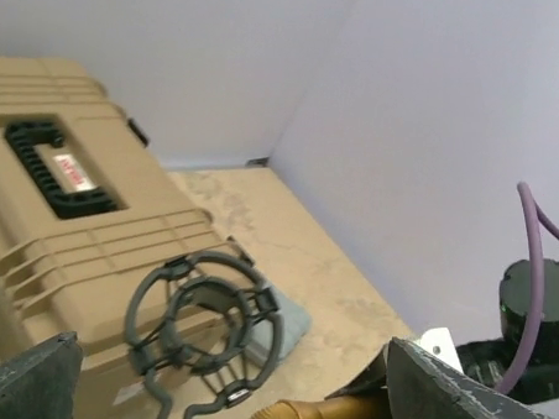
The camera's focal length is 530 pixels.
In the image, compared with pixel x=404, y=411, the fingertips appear higher.
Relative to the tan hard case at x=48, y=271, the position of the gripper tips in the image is lower.
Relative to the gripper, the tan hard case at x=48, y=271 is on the left.
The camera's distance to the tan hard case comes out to 45 cm.
